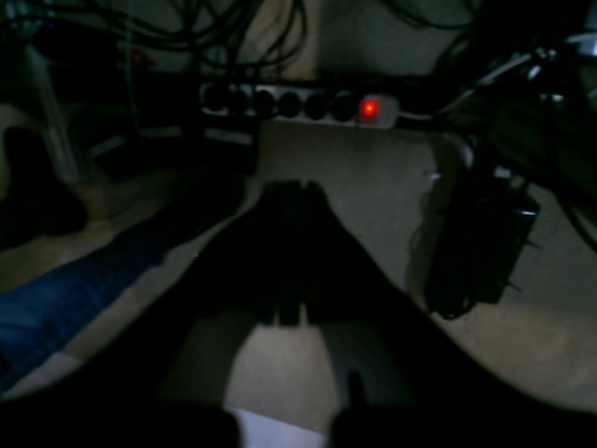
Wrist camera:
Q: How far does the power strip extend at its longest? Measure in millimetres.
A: 297mm
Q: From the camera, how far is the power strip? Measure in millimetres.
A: 509mm
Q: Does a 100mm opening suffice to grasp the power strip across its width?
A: yes
